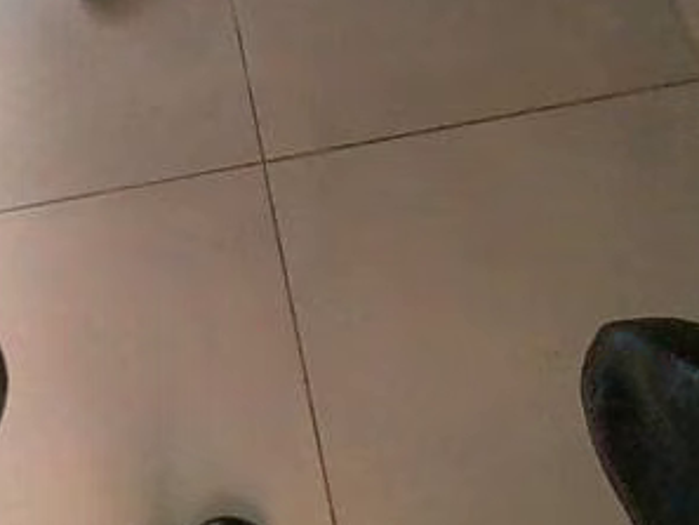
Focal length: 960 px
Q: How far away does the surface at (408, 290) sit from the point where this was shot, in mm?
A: The camera is 671 millimetres from the surface at (408, 290).
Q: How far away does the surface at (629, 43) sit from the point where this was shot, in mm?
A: The camera is 718 millimetres from the surface at (629, 43).
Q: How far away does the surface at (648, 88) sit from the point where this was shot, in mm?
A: The camera is 715 millimetres from the surface at (648, 88).
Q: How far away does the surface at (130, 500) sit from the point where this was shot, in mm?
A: The camera is 632 millimetres from the surface at (130, 500).
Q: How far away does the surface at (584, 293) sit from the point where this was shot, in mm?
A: The camera is 687 millimetres from the surface at (584, 293).
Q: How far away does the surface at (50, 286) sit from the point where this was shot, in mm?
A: The camera is 649 millimetres from the surface at (50, 286).
